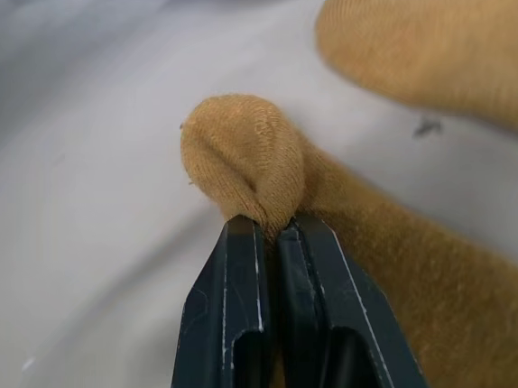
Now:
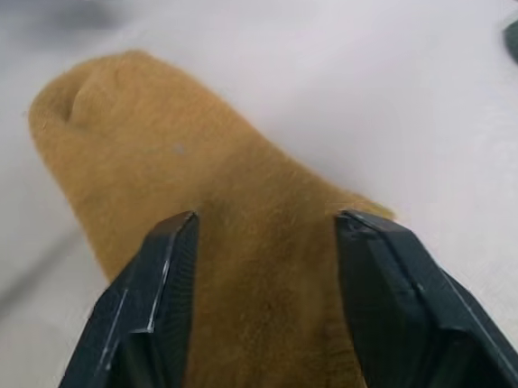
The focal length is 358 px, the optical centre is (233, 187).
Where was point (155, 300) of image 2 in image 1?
on the gripper
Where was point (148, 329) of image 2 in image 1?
on the gripper
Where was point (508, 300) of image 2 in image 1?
out of view
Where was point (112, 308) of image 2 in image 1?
on the gripper
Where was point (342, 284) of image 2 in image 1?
on the gripper
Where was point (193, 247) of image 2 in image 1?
on the gripper
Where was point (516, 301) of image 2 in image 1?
out of view
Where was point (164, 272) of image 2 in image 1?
on the gripper
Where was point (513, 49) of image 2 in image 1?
out of view
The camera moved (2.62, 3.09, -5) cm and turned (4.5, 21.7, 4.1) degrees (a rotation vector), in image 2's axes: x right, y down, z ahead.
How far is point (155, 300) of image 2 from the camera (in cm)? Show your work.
Same point in image 1: it moves with the camera, so can't triangulate
Estimated depth: about 6.3 cm
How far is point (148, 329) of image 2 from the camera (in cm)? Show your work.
Same point in image 1: it moves with the camera, so can't triangulate
Estimated depth: about 5.9 cm
